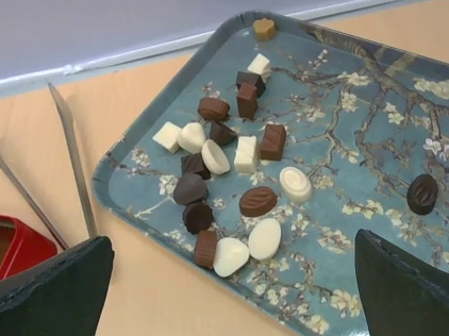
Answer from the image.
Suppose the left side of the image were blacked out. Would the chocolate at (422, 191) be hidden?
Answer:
No.
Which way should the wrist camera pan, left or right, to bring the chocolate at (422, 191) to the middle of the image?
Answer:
Right.
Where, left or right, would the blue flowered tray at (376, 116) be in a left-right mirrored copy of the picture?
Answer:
Left.
